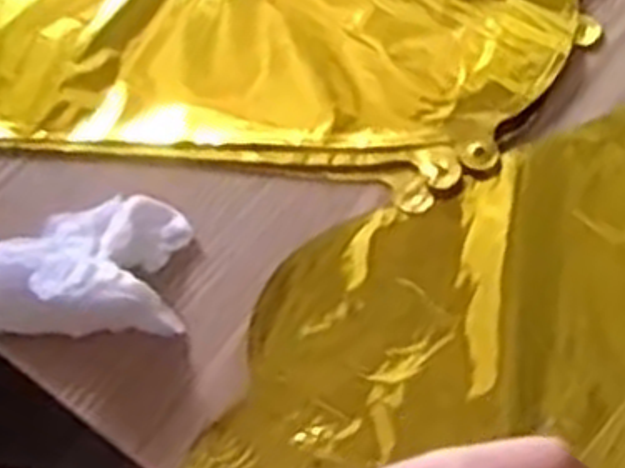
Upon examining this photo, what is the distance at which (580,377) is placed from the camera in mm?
441

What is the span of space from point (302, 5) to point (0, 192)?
0.145 metres

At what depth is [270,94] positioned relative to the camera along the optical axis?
502 mm

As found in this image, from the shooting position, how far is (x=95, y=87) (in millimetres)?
519

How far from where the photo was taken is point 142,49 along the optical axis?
20.54 inches

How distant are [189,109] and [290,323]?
107 mm

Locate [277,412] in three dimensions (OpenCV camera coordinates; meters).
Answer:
(-0.012, 0.067, 0.448)

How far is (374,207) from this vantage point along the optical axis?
480mm

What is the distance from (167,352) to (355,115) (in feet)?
0.400

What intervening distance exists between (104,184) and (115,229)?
0.026m

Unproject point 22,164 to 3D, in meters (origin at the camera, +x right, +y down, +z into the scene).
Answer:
(-0.115, -0.029, 0.509)

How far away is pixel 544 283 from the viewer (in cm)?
45.9

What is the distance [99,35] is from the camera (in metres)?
0.524

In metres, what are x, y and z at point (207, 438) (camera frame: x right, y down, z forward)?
(-0.037, 0.076, 0.447)

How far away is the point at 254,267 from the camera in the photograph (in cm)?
47.7

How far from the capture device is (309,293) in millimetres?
466

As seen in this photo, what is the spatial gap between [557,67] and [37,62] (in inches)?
8.71
